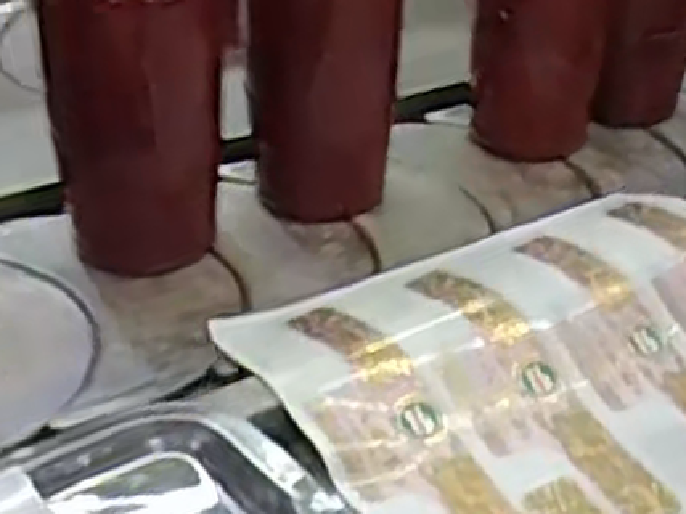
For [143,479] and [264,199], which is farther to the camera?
[264,199]

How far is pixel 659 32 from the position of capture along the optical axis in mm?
792

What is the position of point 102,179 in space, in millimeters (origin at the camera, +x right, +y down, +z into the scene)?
(-118, -39, 644)

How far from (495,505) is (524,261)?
6.19 inches

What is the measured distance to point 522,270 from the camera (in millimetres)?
647

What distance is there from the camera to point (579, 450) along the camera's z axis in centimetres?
56.9

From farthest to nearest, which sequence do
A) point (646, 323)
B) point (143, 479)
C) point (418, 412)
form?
point (646, 323) → point (418, 412) → point (143, 479)

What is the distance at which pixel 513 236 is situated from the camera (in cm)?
68.9

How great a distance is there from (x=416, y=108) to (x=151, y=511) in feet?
1.36

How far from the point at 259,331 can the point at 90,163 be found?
123 millimetres

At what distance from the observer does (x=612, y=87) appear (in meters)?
0.80

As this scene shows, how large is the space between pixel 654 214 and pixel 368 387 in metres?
0.23

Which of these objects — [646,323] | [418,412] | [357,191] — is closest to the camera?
[418,412]

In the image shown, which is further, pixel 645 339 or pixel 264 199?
pixel 264 199

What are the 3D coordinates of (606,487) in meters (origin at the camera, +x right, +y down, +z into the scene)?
(0.117, 0.102, 0.552)

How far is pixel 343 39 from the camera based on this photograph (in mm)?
668

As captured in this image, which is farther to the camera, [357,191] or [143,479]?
[357,191]

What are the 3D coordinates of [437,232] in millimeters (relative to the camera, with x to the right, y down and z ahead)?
(55, -14, 723)

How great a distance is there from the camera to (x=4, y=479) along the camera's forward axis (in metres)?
0.48

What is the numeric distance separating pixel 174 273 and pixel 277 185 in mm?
80

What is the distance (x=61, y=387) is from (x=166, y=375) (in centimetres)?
4.6

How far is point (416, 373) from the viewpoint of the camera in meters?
0.58

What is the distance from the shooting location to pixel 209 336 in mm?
616
